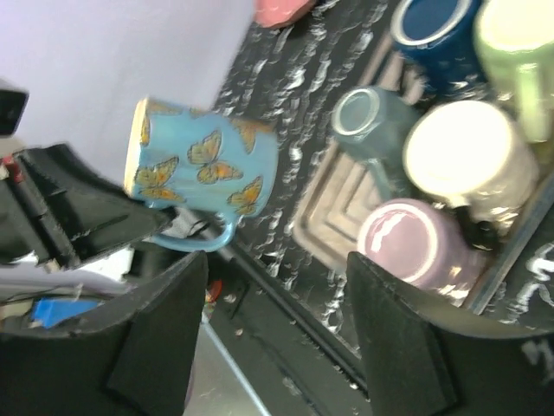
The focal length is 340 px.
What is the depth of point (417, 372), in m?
0.073
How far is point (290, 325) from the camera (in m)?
0.459
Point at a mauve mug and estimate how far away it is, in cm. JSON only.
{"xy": [409, 237], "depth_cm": 28.3}
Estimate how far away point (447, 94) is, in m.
0.366
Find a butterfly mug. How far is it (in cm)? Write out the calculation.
Pixel: (204, 160)
Endpoints: (125, 165), (267, 197)
Span in pixels = √((267 - 125)² + (197 - 165)²) = 146 px
Actual span ≈ 11.3 cm
Distance from the camera = focal length × actual span / span in pixels = 340 × 11.3 / 146 = 26.3 cm
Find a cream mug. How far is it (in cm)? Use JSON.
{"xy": [468, 156], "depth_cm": 26.3}
